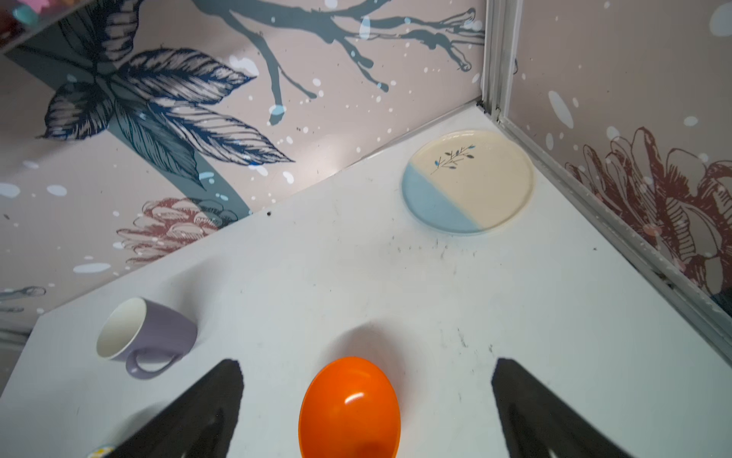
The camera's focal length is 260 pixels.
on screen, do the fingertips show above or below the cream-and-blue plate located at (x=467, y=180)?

below

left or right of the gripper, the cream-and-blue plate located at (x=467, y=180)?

right

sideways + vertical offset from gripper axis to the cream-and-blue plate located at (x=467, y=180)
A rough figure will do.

right by 0.17 meters, down by 0.04 meters

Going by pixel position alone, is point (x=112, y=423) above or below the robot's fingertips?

below

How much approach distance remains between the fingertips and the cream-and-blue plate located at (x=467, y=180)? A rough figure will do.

0.36 meters

